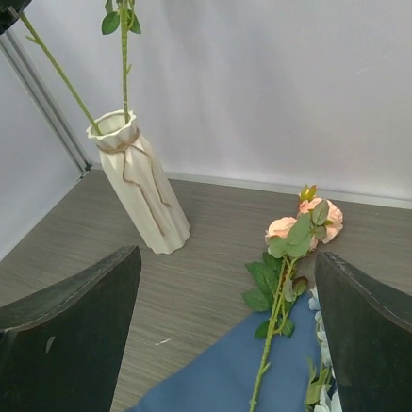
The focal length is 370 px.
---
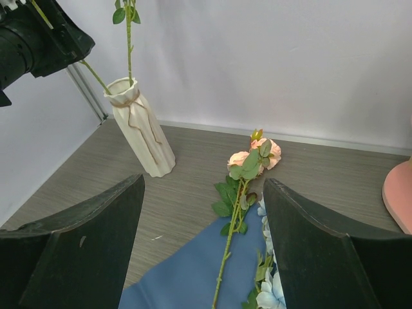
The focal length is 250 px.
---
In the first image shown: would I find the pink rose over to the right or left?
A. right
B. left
A
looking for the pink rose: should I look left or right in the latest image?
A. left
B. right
B
